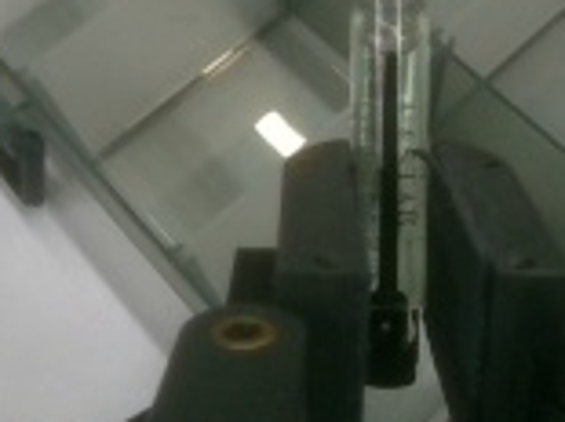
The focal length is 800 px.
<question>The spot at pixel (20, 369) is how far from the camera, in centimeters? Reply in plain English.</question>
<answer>From where the picture was taken, the spot at pixel (20, 369) is about 17.4 centimeters away.</answer>
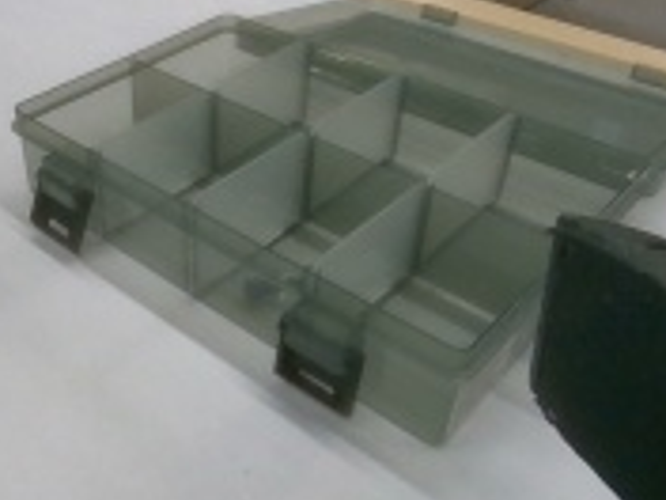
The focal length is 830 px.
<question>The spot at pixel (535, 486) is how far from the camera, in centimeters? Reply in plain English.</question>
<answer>From where the picture was taken, the spot at pixel (535, 486) is about 24.6 centimeters away.</answer>
